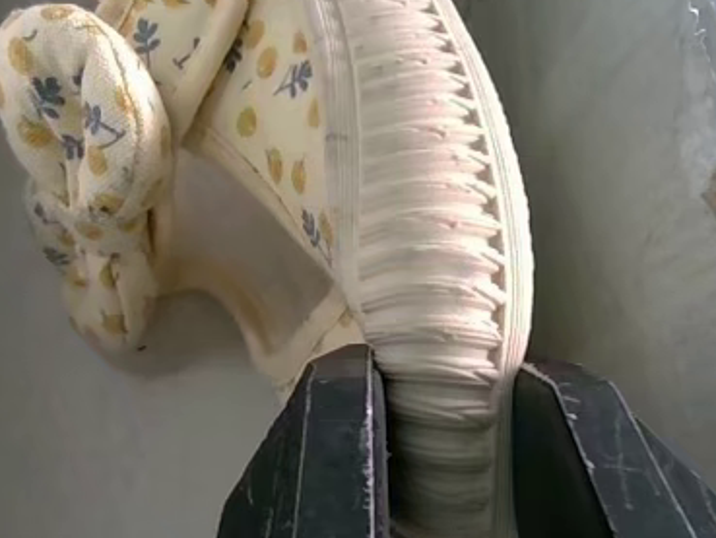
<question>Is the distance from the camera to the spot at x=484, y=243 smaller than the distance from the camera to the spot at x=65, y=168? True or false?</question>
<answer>true</answer>
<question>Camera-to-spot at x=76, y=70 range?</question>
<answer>11.8 cm</answer>
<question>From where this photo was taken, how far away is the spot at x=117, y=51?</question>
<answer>11.7 cm</answer>
